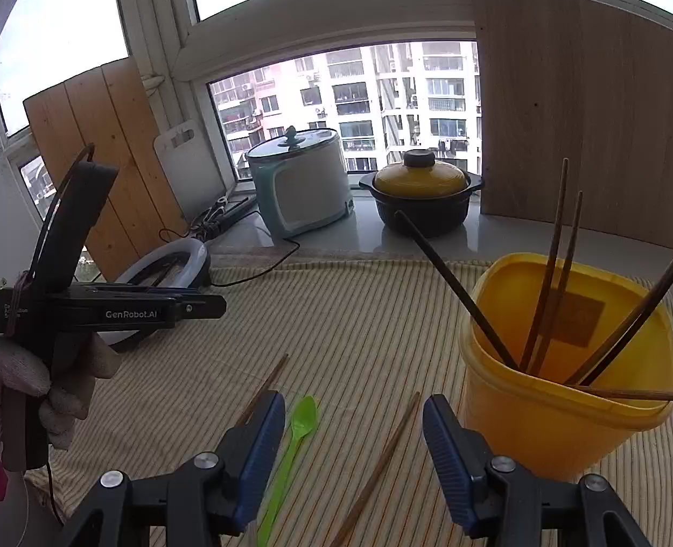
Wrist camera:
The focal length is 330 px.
distance camera the yellow tub at column 563, row 410
No need to be exact.
About 12 centimetres from the camera.
distance camera the bright green plastic spoon at column 288, row 460
No need to be exact.
About 26 centimetres from the camera.
distance camera the spot at pixel column 218, row 72
No need to be exact.
About 62 centimetres from the camera.
distance camera the spot at pixel column 258, row 467
No need to be exact.
About 8 centimetres from the camera.
